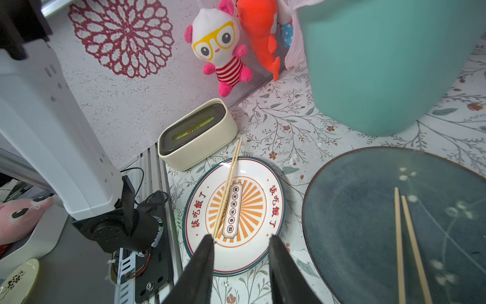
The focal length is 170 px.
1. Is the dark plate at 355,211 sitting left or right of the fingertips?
Right
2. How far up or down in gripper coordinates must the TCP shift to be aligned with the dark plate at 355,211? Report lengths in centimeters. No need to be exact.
9 cm down
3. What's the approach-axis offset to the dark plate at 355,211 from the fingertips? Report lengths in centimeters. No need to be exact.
About 12 cm
